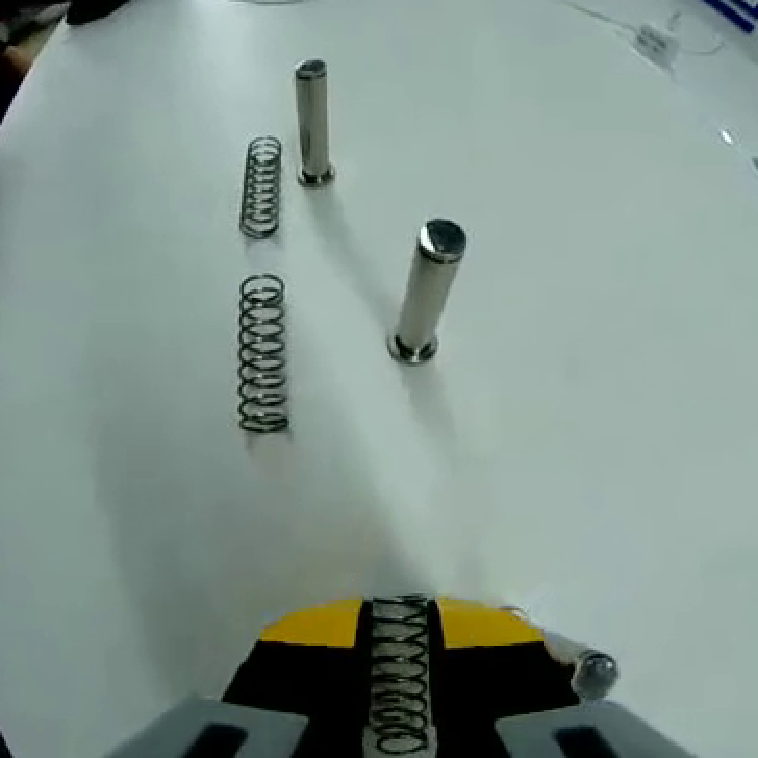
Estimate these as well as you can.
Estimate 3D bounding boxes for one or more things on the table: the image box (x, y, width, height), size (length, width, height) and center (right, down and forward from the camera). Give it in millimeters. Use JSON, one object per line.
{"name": "silver metal pin", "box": [387, 219, 79, 145], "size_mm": [13, 11, 58], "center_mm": [12, -20, 122]}

